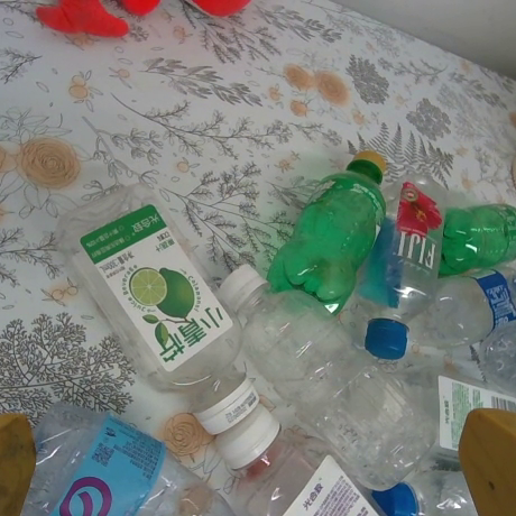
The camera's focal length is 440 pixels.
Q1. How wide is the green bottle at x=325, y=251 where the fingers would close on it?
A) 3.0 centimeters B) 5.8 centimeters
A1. B) 5.8 centimeters

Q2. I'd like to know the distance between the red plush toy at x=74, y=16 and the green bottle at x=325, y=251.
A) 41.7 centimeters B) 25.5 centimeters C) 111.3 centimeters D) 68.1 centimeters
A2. B) 25.5 centimeters

